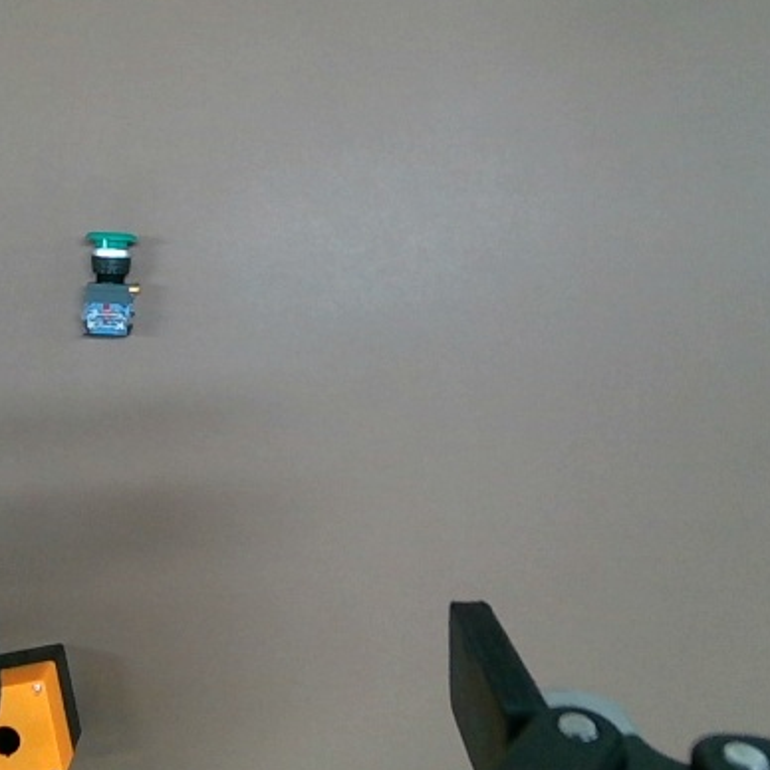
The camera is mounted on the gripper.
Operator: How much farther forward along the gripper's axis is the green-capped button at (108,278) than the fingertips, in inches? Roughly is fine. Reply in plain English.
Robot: 17 inches.
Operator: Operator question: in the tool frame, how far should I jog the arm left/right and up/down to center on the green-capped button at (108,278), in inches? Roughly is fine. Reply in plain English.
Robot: The gripper should go 4 inches to the left and 2 inches up.
